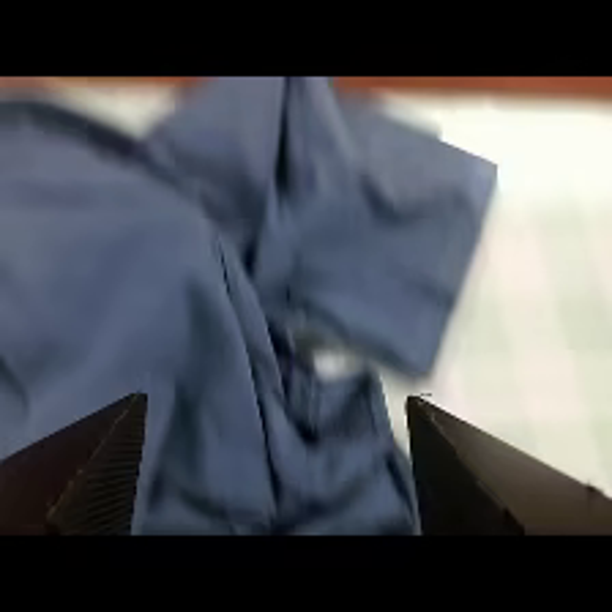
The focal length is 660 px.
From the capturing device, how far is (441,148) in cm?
41.4

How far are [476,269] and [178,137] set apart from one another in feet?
0.64

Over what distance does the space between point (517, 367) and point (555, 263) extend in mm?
79

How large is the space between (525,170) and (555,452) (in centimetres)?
18.6

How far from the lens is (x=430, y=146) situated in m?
0.41

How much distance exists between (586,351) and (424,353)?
115 mm

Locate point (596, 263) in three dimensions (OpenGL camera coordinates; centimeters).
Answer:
(20.3, 3.5, -42.7)

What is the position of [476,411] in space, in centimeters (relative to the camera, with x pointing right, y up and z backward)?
(11.0, -5.5, -37.8)

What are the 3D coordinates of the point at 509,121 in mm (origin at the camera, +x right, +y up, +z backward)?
(153, 133, -447)

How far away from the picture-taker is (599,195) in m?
0.44

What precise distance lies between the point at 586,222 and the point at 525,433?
0.505 feet

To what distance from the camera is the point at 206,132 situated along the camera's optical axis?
359 mm

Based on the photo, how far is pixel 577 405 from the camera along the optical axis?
1.284 ft

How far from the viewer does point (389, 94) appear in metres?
0.44

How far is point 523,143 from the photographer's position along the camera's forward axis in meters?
0.44

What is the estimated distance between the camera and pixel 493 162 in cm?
42.3

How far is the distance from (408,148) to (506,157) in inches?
3.06

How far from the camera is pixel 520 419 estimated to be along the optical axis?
0.38 m
